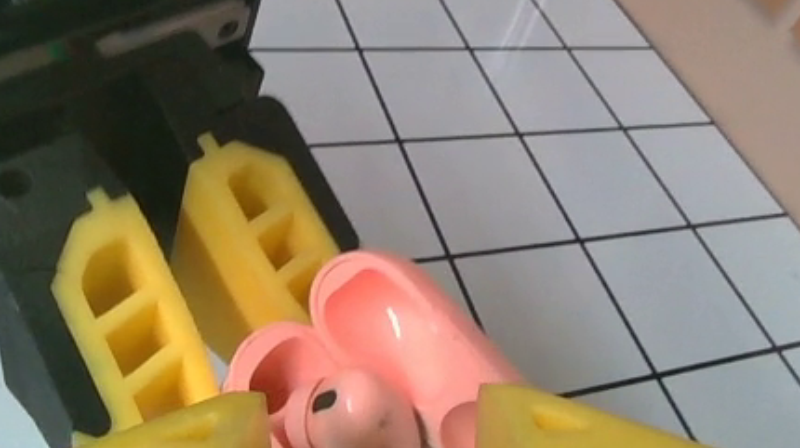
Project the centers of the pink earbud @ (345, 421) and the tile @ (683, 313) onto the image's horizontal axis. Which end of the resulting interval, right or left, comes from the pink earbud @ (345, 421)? left
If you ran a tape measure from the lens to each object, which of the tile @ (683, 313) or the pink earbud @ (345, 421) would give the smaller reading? the pink earbud
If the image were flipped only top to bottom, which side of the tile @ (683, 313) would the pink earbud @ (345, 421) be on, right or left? left
